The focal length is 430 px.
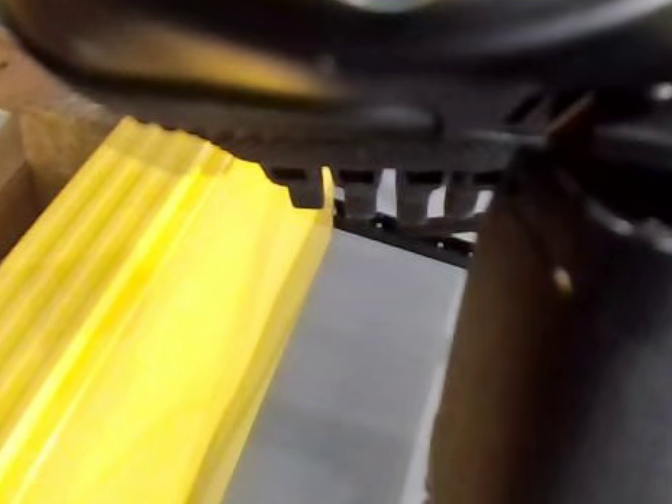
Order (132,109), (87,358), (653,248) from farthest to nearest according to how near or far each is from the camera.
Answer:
(87,358) > (132,109) > (653,248)

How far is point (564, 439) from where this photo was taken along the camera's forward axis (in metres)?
0.048

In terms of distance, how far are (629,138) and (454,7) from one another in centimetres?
2.5

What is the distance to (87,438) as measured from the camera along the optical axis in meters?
0.171

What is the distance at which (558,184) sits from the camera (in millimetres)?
48

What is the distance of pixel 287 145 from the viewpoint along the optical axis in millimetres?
72

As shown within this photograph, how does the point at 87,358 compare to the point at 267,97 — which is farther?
the point at 87,358

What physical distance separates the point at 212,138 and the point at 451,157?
0.123 ft

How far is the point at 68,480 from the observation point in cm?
16.6

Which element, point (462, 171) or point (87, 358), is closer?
point (462, 171)

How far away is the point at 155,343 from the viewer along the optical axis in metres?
0.205

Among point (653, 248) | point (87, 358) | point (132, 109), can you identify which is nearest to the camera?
point (653, 248)

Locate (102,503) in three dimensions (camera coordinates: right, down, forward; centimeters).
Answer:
(-9.8, 10.6, 19.6)

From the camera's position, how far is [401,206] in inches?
4.21

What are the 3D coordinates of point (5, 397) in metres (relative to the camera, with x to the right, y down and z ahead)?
(-0.102, 0.045, 0.148)

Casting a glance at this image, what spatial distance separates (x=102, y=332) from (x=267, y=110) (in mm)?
136

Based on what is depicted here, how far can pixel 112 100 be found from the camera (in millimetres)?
60

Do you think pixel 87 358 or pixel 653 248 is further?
pixel 87 358

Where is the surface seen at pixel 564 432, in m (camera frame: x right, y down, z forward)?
(0.026, 0.021, 0.047)

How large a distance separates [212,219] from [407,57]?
186mm

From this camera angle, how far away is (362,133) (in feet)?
0.202

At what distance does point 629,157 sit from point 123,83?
0.201 feet

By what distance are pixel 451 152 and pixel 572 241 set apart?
2.7 centimetres
